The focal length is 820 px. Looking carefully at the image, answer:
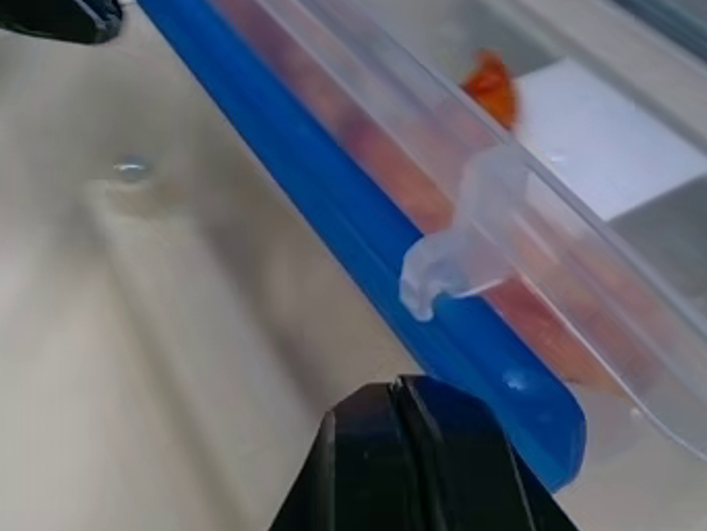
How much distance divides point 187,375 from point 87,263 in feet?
0.144

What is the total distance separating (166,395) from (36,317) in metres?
0.040

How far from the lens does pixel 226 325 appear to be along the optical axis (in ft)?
0.589

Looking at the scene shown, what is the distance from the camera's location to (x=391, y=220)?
12.3 centimetres

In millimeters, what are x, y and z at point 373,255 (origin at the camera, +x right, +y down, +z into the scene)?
(3, -1, 125)

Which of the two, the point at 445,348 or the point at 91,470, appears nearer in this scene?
the point at 445,348

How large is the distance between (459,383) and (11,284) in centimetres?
12.7

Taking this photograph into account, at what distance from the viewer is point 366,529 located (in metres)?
0.063

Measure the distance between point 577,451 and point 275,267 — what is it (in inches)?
4.02

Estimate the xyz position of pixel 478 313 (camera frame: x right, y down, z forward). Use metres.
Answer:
(0.017, 0.007, 0.112)

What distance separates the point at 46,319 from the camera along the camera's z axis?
0.605 feet

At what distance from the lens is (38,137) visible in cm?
23.0

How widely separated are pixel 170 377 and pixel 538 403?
91 millimetres

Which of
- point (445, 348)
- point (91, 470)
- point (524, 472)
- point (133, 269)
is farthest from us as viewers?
point (133, 269)

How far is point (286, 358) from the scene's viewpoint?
0.172 m

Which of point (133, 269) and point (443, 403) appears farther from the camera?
point (133, 269)

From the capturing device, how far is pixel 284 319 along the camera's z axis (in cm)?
18.0

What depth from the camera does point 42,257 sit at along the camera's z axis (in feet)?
0.647

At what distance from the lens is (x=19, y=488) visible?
155 mm

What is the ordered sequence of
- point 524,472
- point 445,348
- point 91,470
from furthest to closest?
point 91,470 > point 445,348 > point 524,472

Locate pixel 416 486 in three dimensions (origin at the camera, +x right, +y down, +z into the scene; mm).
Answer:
(5, 19, 68)

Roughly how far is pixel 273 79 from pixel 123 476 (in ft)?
0.264
